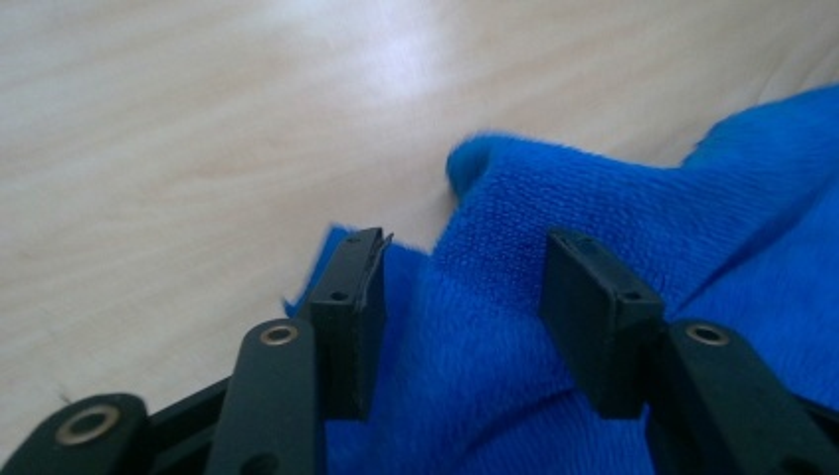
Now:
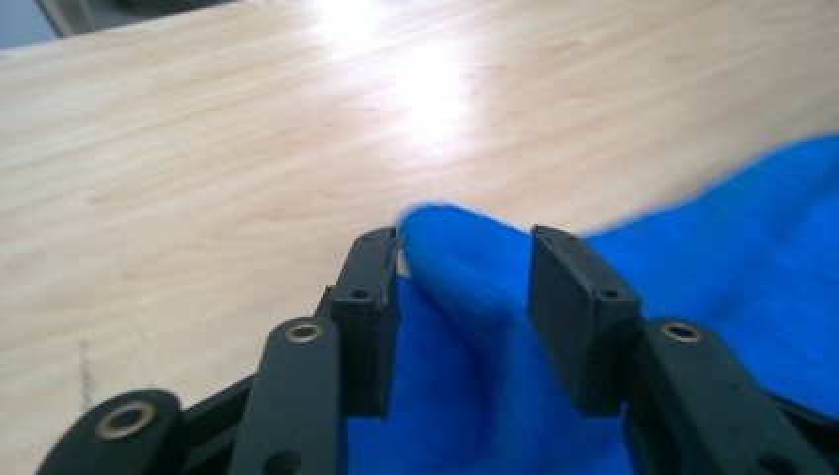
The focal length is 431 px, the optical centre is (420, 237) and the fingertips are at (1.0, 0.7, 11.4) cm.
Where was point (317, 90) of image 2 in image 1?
[254, 20]
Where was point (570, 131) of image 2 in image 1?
[552, 58]
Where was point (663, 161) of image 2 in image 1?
[658, 88]
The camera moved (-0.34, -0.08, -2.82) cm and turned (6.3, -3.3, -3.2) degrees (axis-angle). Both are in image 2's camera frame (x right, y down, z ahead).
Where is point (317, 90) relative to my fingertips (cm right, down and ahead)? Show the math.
In image 1: (254, 20)
Lens distortion: small
Without the rotation = (254, 20) rotated by (-6.3, 3.3, 3.2) degrees = (299, 72)
Disparity in x = 299 − 317 = -18 px
Pixels from centre = 299 − 420 = -121 px
Depth = (focal length × move right − pixels from centre × move ahead) ÷ disparity = (431 × (-0.34) − (-121) × (-2.82)) ÷ (-18) = (-146.54 − 341.22) ÷ (-18) = -487.76 ÷ (-18) = 27.1 cm
Right of the camera = (x − centre x) × depth ÷ focal length = (317 − 420) × 27.1 ÷ 431 = -6.5 cm
Down from the camera = (y − centre y) × depth ÷ focal length = (90 − 237) × 27.1 ÷ 431 = -9.2 cm
Offset = (right, down, depth) − fingertips = (-6.5, -9.2, 27.1) − (1.0, 0.7, 11.4) = (-7.5, -9.9, 15.7) cm
Between the fingers? no
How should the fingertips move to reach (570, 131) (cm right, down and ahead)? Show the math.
In image 1: (552, 58)
Lens distortion: small
Without the rotation = (552, 58) rotated by (-6.3, 3.3, 3.2) degrees = (583, 116)
Disparity in y = 116 − 131 = -15 px
Pixels from centre = 116 − 237 = -121 px
Depth = (focal length × move down − pixels from centre × move ahead) ÷ disparity = (431 × (-0.08) − (-121) × (-2.82)) ÷ (-15) = (-34.48 − 341.22) ÷ (-15) = -375.7 ÷ (-15) = 25.0 cm
Right of the camera = (x − centre x) × depth ÷ focal length = (570 − 420) × 25.0 ÷ 431 = 8.7 cm
Down from the camera = (y − centre y) × depth ÷ focal length = (131 − 237) × 25.0 ÷ 431 = -6.1 cm
Offset = (right, down, depth) − fingertips = (8.7, -6.1, 25.0) − (1.0, 0.7, 11.4) = (7.7, -6.8, 13.6) cm
Between the fingers? no
